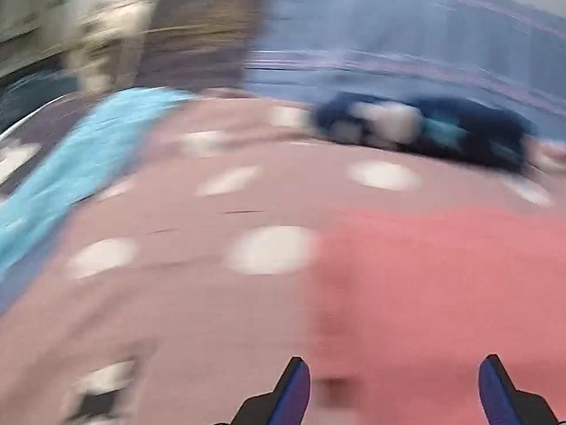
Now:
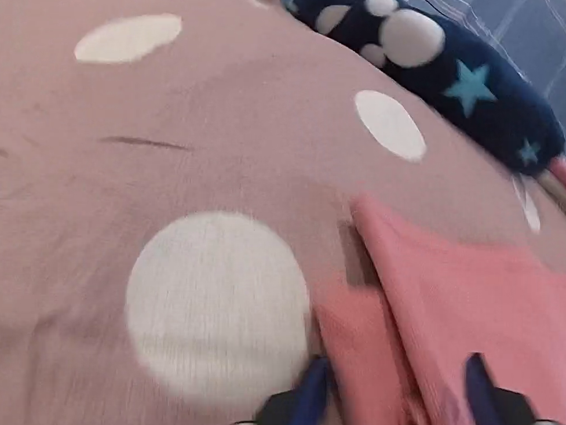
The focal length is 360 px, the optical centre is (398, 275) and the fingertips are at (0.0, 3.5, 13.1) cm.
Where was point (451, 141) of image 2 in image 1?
[445, 171]
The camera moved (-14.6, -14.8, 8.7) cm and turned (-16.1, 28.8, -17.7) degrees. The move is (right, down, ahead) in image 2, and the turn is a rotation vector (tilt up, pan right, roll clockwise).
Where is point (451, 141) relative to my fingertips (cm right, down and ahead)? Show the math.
In image 1: (445, 171)
Lens distortion: small
Without the rotation = (445, 171) rotated by (16.1, -28.8, 17.7) degrees = (307, 33)
Shift in x = 307 − 451 = -144 px
Pixels from centre = 307 − 398 = -91 px
Depth = (focal length × move right − pixels from centre × move ahead) / shift = (360 × (-14.6) − (-91) × 8.7) / (-144) = (-5256 − (-791.7)) / (-144) = -4464.3 / (-144) = 31.0 cm
Right of the camera ≈ 4.9 cm
Down from the camera ≈ -12.2 cm
From the fingertips = (right, down, depth) − fingertips = (4.9, -12.2, 31.0) − (0.0, 3.5, 13.1) = (4.9, -15.7, 17.9) cm
Between the fingers? no
